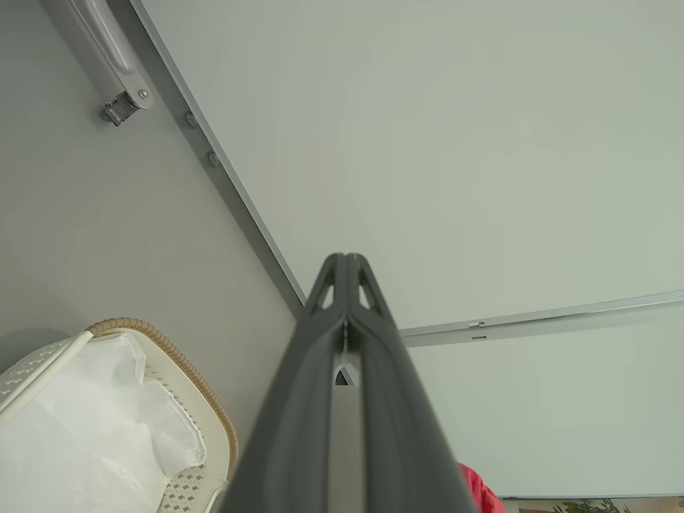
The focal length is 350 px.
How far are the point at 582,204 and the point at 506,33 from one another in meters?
0.347

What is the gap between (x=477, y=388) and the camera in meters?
1.047

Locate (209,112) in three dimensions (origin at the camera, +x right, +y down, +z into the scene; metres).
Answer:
(-0.256, -0.282, 0.661)

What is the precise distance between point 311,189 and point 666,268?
74.9 cm

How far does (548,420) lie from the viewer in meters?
1.083

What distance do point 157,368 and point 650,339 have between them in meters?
1.049

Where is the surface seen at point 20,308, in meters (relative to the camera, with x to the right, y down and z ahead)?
(-0.394, 0.064, 0.407)

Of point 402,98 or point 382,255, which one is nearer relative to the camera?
point 402,98

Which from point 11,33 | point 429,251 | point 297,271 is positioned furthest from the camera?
point 297,271

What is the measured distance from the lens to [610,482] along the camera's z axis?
125.0 cm

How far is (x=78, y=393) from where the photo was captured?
1.308 ft

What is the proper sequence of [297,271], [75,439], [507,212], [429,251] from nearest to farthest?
[75,439] → [507,212] → [429,251] → [297,271]

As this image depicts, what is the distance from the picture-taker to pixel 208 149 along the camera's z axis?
75.1 centimetres

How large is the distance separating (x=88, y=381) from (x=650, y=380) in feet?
4.052

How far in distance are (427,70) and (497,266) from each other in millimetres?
441

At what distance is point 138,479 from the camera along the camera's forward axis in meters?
0.448

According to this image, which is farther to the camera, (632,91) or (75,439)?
(632,91)

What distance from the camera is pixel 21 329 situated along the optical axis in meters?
0.405

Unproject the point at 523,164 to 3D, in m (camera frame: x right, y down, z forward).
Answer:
(0.331, -0.167, 0.629)

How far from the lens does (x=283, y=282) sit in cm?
98.5

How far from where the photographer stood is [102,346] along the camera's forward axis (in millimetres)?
386

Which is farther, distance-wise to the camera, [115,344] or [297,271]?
[297,271]

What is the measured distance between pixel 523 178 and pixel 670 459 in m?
1.194
